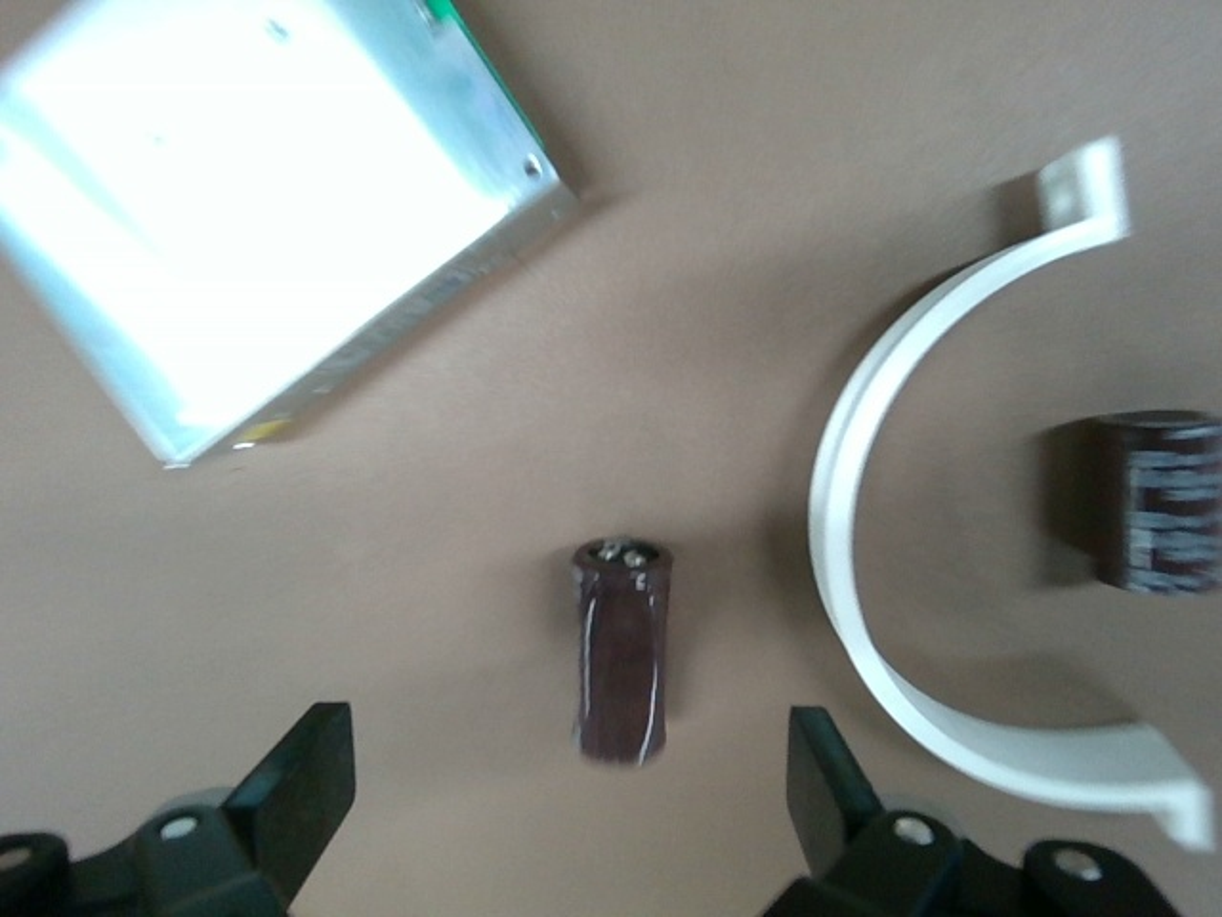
If the dark brown capacitor and the white bracket were packed in a box in reverse order from how the photo shows them, which side would the white bracket be on, left or right?
A. right
B. left
B

When the white bracket is spotted after the dark brown capacitor during a straight side-to-side glance across the photo, toward which side, right or left, is the glance moving?
A. right
B. left
A

